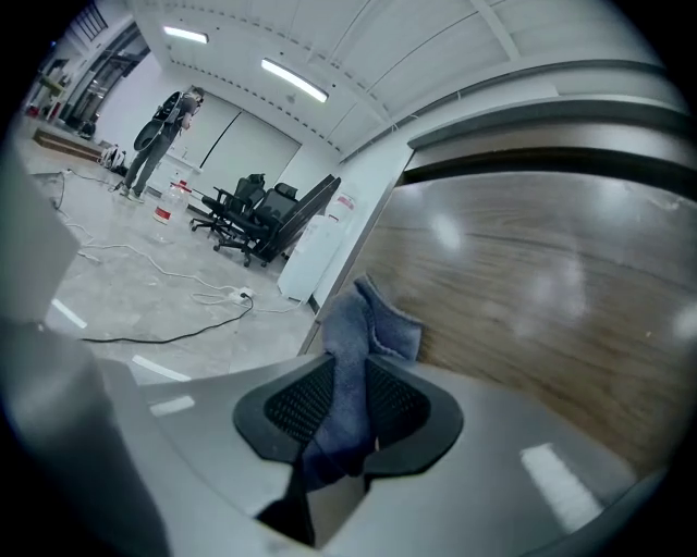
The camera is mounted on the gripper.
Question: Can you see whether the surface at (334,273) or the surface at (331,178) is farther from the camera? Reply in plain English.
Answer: As for the surface at (334,273) and the surface at (331,178), the farther away is the surface at (331,178).

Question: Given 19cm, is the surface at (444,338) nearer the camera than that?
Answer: Yes

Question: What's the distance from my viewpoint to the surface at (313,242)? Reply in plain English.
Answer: The image puts the surface at (313,242) at a depth of 138cm.

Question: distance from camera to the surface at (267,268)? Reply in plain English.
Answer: The scene depth at the surface at (267,268) is 192cm.

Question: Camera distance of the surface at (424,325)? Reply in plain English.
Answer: Relative to the camera, the surface at (424,325) sits at a depth of 10cm.

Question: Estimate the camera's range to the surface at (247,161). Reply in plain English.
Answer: The surface at (247,161) is at a depth of 250cm.

